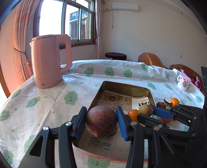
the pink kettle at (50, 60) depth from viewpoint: 10 in.
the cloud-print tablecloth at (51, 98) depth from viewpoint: 9 in.
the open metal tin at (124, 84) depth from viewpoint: 9 in.
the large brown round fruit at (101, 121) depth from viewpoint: 4 in.
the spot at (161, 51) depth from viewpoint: 68 in.
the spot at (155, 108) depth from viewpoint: 5 in.
